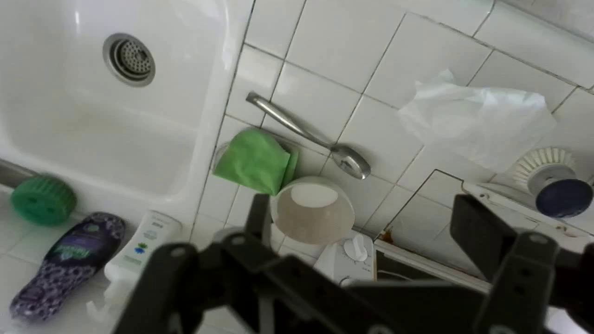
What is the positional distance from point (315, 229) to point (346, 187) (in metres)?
0.086

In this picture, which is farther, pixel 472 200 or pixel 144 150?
pixel 144 150

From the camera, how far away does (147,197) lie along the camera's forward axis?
2.085 feet

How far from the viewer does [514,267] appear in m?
0.093

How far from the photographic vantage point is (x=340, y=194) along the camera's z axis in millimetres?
485

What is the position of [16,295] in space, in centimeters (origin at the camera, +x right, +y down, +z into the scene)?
(-44.1, 20.1, 53.2)

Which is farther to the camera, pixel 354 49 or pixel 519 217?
pixel 519 217

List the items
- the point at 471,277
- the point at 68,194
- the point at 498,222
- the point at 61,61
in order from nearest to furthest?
the point at 498,222 → the point at 471,277 → the point at 68,194 → the point at 61,61

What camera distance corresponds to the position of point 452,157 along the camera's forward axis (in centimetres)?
48.5

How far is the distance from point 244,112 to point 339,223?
0.223 metres

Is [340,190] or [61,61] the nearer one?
[340,190]

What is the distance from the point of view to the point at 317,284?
87mm

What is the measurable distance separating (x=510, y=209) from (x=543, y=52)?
0.211 m

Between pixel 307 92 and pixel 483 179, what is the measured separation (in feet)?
0.939

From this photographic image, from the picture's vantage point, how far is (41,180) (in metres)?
0.618

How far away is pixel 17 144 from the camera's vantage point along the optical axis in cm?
63.1

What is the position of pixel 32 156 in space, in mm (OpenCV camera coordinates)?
(-491, -20, 630)

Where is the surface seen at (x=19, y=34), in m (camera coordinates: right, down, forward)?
(-0.484, -0.232, 0.591)

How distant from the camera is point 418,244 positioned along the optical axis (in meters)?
0.591

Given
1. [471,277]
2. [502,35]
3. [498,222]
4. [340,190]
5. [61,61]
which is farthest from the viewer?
[61,61]

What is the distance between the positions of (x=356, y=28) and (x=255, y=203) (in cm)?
33.0

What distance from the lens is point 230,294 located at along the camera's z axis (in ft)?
0.381
